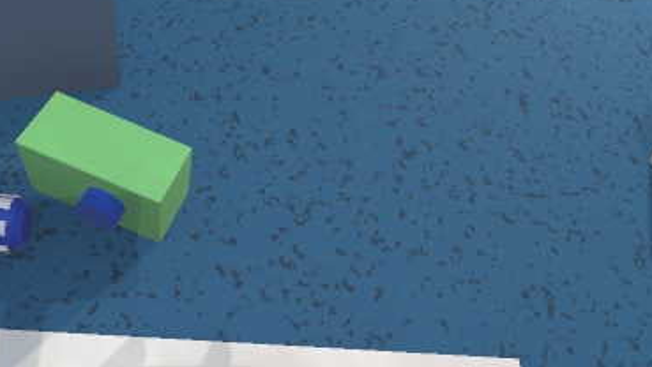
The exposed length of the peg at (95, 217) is 8 millimetres.
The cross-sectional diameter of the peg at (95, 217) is 19 millimetres.
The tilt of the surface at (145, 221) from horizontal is 90°.
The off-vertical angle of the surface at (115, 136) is 90°.
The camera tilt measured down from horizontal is 56°.
